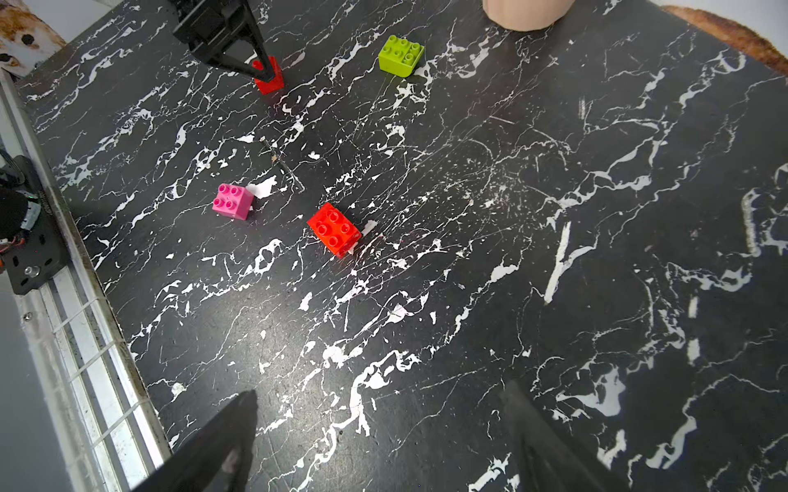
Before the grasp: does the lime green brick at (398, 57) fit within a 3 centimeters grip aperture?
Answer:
Nope.
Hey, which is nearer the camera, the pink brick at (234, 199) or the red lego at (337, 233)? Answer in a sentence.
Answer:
Of the pink brick at (234, 199) and the red lego at (337, 233), the camera is closer to the red lego.
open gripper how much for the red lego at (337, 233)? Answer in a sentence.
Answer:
The red lego at (337, 233) is approximately 3.1 centimeters in width.
